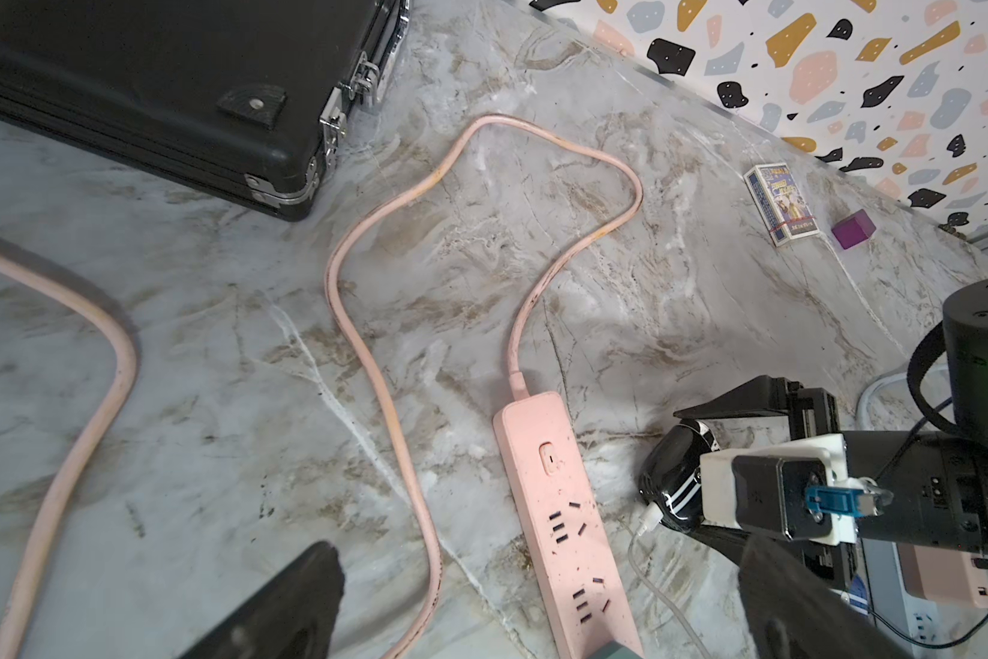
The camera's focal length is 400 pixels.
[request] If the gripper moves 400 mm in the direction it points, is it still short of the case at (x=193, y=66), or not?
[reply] Nope
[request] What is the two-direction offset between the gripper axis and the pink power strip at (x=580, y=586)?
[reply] 2.4 cm right, 14.2 cm down
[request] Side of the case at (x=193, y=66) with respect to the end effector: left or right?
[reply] Left
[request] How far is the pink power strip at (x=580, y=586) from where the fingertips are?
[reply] 16.6 cm
